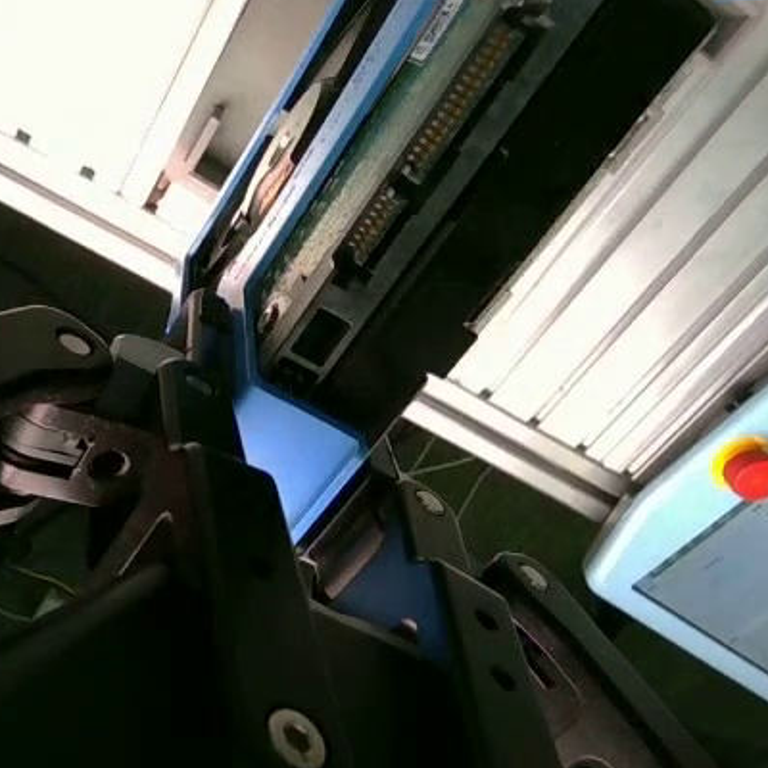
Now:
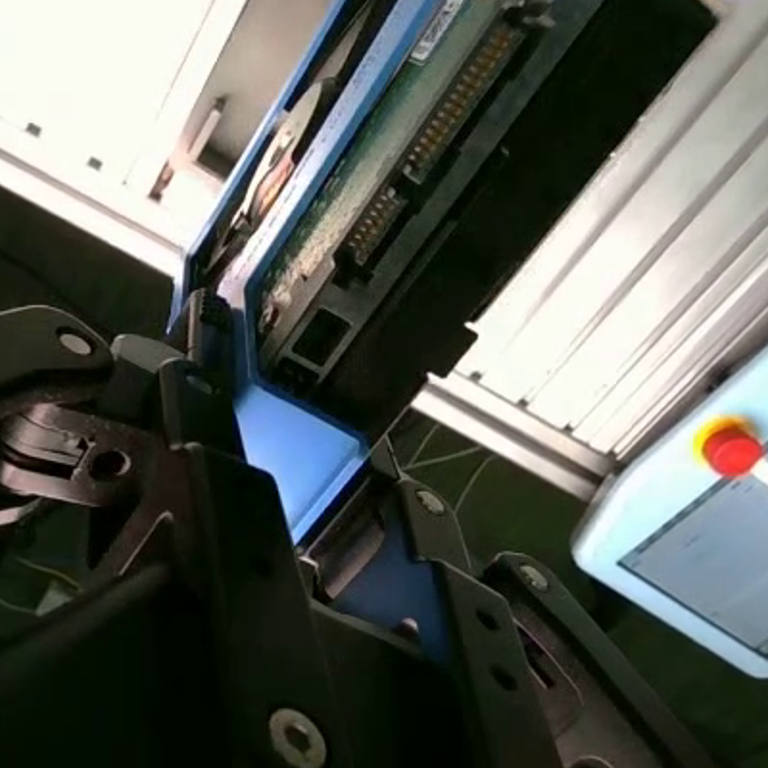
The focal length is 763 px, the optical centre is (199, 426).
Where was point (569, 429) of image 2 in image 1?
[582, 448]
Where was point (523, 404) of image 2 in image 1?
[534, 422]
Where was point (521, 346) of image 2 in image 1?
[531, 364]
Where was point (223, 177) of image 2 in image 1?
[221, 183]
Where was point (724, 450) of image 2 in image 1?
[746, 472]
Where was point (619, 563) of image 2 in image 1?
[633, 587]
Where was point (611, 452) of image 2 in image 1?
[626, 472]
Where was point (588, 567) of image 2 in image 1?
[601, 590]
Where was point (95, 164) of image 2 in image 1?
[87, 173]
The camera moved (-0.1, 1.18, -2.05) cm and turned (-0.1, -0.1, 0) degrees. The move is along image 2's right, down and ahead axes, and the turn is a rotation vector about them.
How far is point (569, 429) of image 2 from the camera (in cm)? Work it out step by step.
Match in image 1: (582, 448)
Lens distortion: small
Without the rotation = (582, 448) rotated by (0.1, 0.1, 0) degrees = (584, 447)
Parallax in y = 447 - 429 = 18 px
Pixels from centre = 447 - 426 = 21 px
Depth = (focal length * move down - pixels from centre * move ahead) / parallax = (763 * 1.18 - 21 * (-2.05)) / 18 = (900.34 - (-43.05)) / 18 = 943.39 / 18 = 52.4 cm
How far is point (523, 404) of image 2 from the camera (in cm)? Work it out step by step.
Match in image 1: (534, 422)
Lens distortion: small
Without the rotation = (534, 422) rotated by (0.1, 0.1, 0) degrees = (536, 421)
Parallax in y = 421 - 404 = 17 px
Pixels from centre = 421 - 426 = -5 px
Depth = (focal length * move down - pixels from centre * move ahead) / parallax = (763 * 1.18 - (-5) * (-2.05)) / 17 = (900.34 - 10.25) / 17 = 890.09 / 17 = 52.4 cm
